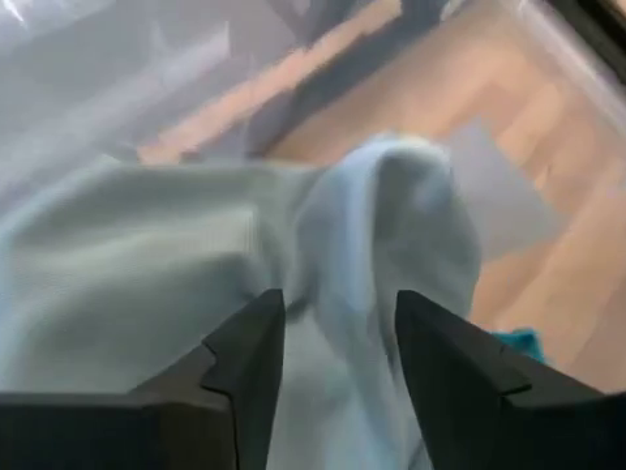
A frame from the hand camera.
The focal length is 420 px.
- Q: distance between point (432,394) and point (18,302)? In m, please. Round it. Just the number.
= 0.17
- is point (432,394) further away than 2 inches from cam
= yep
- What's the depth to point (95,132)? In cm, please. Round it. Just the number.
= 22
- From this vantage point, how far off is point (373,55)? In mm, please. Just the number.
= 296
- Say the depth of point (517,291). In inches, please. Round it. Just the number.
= 11
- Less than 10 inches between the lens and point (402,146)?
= yep
